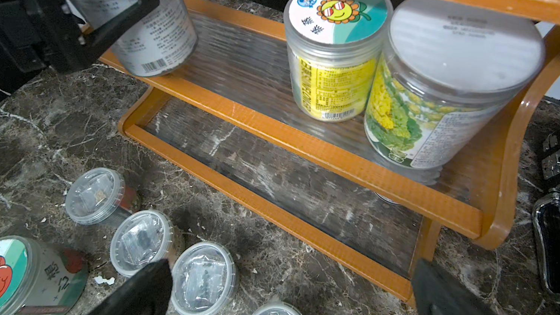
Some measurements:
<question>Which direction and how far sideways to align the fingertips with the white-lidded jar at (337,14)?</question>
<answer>Roughly 3.6 cm right.</answer>
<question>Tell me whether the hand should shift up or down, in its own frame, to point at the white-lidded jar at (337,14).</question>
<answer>Move up.</answer>
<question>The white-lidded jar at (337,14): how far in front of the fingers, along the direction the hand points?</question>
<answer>14.4 cm or so.</answer>
